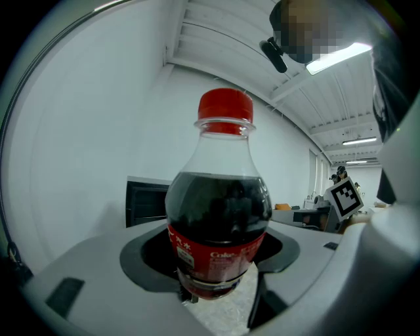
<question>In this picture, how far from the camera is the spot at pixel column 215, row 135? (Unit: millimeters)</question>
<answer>I'd say 70 millimeters.</answer>
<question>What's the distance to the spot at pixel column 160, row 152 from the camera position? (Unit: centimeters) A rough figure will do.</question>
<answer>I'd estimate 106 centimeters.</answer>
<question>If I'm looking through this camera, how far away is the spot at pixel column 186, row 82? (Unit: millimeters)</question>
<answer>Depth: 1198 millimeters.</answer>
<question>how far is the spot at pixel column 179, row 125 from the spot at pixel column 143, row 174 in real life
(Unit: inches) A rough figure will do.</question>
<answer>roughly 29 inches</answer>
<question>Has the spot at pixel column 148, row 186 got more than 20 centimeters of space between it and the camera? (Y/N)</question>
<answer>Y</answer>
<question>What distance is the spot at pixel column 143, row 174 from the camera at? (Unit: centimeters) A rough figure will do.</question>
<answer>97 centimeters from the camera.</answer>
